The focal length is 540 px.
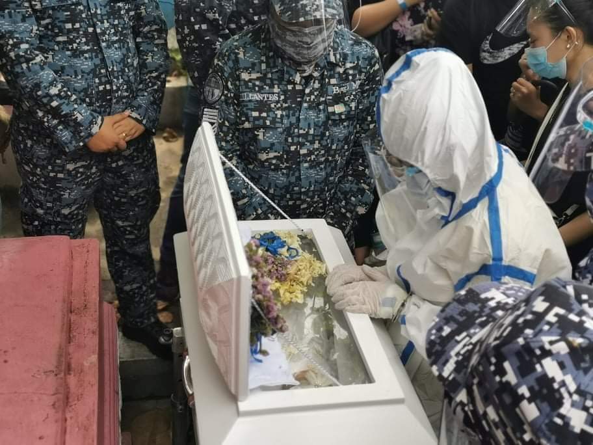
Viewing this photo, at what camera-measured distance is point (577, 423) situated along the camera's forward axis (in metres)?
0.60

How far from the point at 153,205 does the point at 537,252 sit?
143 cm

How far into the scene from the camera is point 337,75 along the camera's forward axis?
1.60 meters

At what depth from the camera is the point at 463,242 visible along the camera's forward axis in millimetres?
1098

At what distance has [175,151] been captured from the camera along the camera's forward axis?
386 cm

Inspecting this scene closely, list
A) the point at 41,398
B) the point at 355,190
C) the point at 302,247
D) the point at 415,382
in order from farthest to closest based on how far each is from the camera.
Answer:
the point at 355,190 > the point at 302,247 > the point at 415,382 > the point at 41,398

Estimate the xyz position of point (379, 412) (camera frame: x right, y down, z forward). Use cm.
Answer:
(15, 36, 101)

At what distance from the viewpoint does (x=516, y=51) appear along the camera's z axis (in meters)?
2.02

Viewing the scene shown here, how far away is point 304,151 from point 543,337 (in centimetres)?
111

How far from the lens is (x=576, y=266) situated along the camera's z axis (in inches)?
52.9

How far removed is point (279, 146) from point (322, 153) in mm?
139

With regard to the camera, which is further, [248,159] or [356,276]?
[248,159]

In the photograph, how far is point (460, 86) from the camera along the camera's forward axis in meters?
1.06

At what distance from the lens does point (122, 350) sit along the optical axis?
2.14 metres

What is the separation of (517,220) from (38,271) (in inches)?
43.3

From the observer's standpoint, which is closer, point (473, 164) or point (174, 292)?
point (473, 164)

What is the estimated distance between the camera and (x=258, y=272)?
1037 mm

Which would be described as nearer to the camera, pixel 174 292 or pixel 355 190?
pixel 355 190

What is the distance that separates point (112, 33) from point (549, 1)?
1.31 m

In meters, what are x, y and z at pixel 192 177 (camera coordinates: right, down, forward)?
(-0.24, -0.10, 1.25)

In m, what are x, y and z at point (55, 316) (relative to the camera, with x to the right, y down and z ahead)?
(-0.54, 0.21, 1.20)

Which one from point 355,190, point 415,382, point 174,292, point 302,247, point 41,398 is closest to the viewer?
point 41,398

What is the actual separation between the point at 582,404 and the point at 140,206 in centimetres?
165
